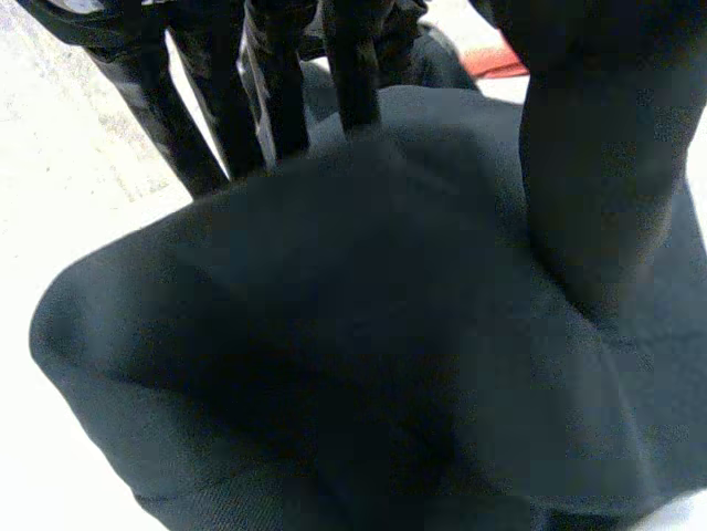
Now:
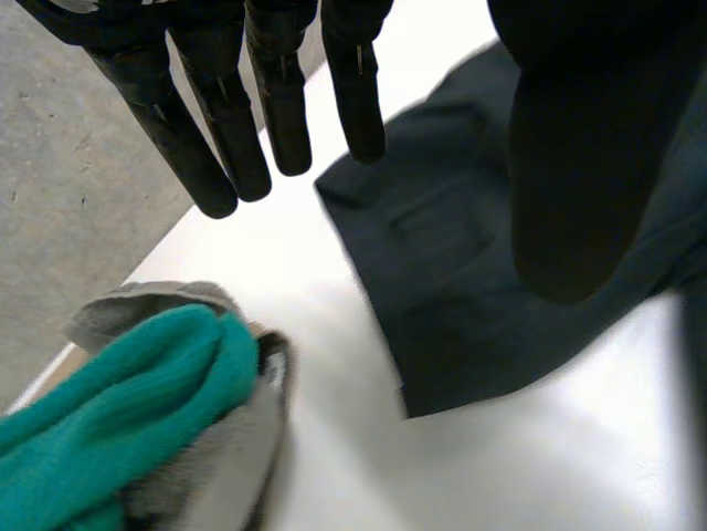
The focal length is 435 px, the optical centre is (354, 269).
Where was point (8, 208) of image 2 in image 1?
out of view
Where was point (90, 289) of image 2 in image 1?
out of view
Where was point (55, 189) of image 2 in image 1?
out of view
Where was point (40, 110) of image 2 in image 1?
out of view
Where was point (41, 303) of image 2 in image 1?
out of view
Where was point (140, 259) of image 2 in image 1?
out of view
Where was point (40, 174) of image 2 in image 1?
out of view
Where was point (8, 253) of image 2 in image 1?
out of view
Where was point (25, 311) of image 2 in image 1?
out of view
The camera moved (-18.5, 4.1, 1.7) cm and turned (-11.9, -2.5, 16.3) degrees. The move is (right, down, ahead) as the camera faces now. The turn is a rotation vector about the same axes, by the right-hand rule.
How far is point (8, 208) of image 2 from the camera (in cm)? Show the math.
In image 1: out of view, so can't triangulate
Depth by eye ≈ 46.9 cm
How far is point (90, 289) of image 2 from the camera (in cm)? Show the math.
In image 1: out of view, so can't triangulate
Depth by eye ≈ 54.8 cm
